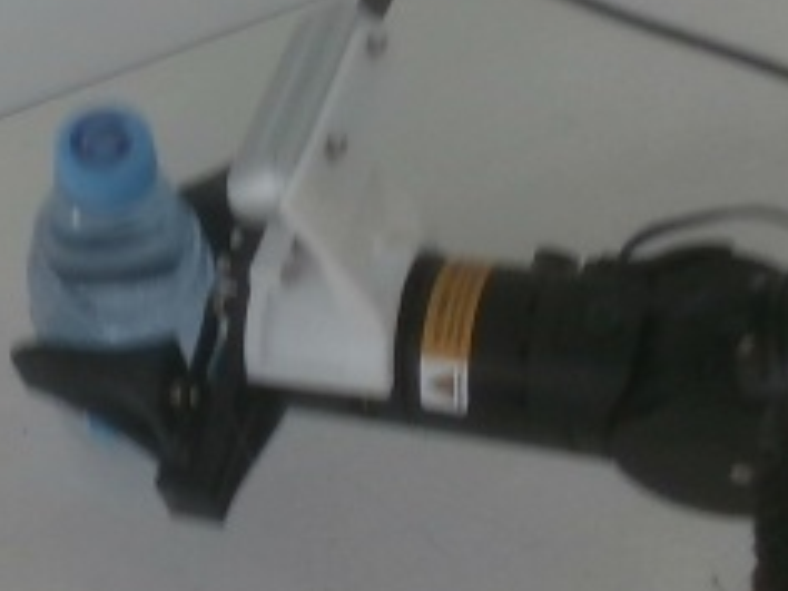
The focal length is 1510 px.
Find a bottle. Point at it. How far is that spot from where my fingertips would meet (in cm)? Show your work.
Where the fingertips would meet: at (298, 516), depth ≈ 11.9 cm
Bottle: at (118, 268), depth ≈ 47.8 cm
Ahead = object depth − fingertip depth = 47.8 − 11.9 = 35.9 cm
Right of the fingertips ≈ -4.5 cm
Down from the fingertips ≈ 1.5 cm
Total distance = √(ahead² + right² + down²) = √(35.9² + (-4.5)² + 1.5²) = 36.2 cm
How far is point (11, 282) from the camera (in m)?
0.67
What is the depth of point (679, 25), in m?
0.76
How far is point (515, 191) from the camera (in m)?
0.69
